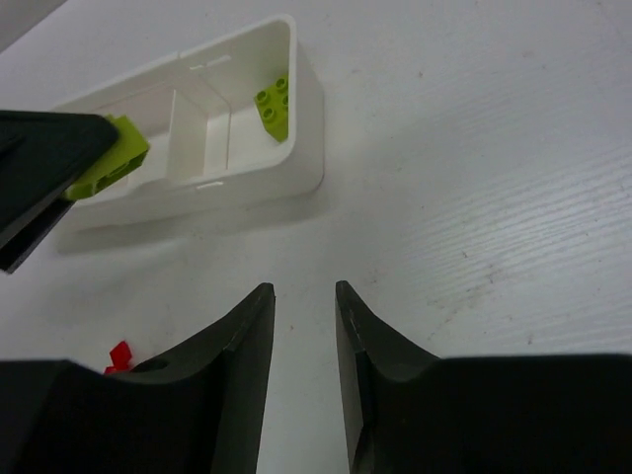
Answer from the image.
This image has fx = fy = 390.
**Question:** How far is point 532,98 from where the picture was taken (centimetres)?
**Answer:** About 21.7 cm.

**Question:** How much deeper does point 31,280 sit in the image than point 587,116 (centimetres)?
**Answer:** About 17.4 cm.

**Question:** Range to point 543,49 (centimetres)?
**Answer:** About 22.0 cm.

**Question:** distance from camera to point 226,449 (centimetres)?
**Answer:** About 7.6 cm.

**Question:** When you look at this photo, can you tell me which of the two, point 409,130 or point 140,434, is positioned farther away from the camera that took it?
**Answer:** Point 409,130.

